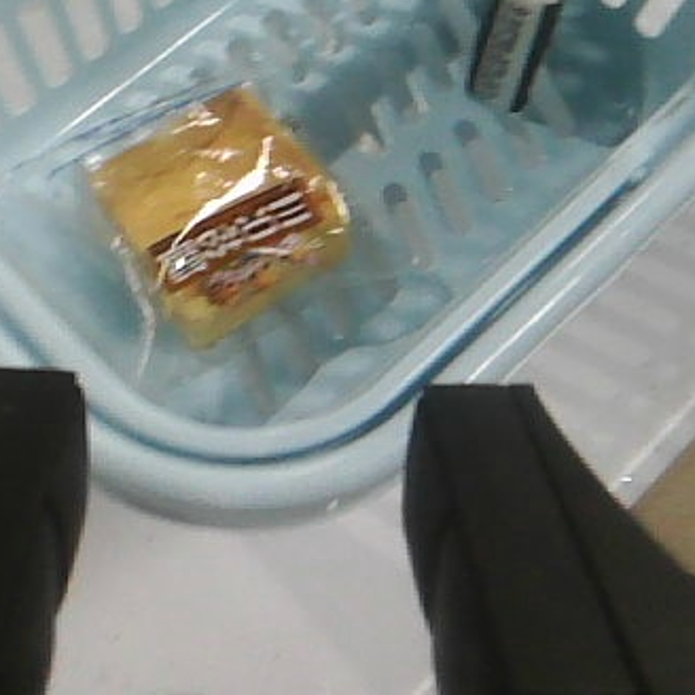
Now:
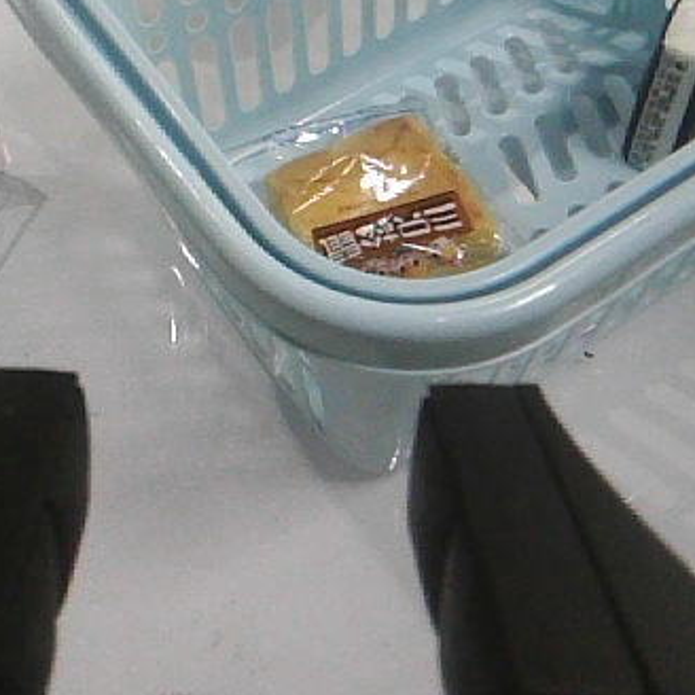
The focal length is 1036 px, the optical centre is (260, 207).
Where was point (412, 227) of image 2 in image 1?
[257, 228]
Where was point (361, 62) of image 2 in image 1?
[178, 9]
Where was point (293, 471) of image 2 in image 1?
hidden
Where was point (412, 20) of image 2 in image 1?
out of view
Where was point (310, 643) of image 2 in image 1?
[191, 676]
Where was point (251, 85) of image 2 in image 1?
[55, 60]
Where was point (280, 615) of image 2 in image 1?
[157, 652]
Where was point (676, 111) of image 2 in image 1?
[521, 51]
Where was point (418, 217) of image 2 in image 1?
[263, 214]
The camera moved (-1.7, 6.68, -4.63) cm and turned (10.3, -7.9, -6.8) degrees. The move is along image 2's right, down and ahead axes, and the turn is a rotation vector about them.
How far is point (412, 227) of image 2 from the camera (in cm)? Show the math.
In image 1: (257, 228)
Lens distortion: small
Corrected for the turn = (257, 228) rotated by (-10.3, 7.9, 6.8) degrees = (388, 426)
Parallax in y = 426 - 227 = 199 px
Pixels from centre = 426 - 207 = 219 px
Depth = (focal length * move down - pixels from centre * move ahead) / parallax = (1036 * 6.68 - 219 * (-4.63)) / 199 = (6920.48 - (-1013.97)) / 199 = 7934.45 / 199 = 39.9 cm
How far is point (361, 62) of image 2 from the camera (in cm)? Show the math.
In image 1: (178, 9)
Lens distortion: small
Corrected for the turn = (178, 9) rotated by (-10.3, 7.9, 6.8) degrees = (334, 198)
Parallax in y = 198 - 62 = 136 px
Pixels from centre = 198 - 207 = -9 px
Depth = (focal length * move down - pixels from centre * move ahead) / parallax = (1036 * 6.68 - (-9) * (-4.63)) / 136 = (6920.48 - 41.67) / 136 = 6878.81 / 136 = 50.6 cm
